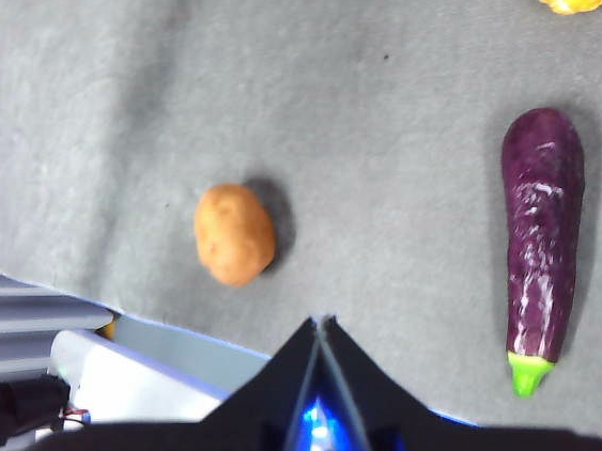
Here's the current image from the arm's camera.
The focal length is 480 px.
Operator: Guess how far point (93, 27) is from the lens. Round it.
Robot: 65 centimetres
Operator: how far point (166, 158) from point (93, 27)
Round it.
Robot: 25 centimetres
Operator: Now determine: point (330, 357) or point (6, 432), which is farther from the camera?
Robot: Point (6, 432)
Operator: Depth check: is point (268, 10) in front of point (166, 158) from the camera's point of view?
Robot: Yes
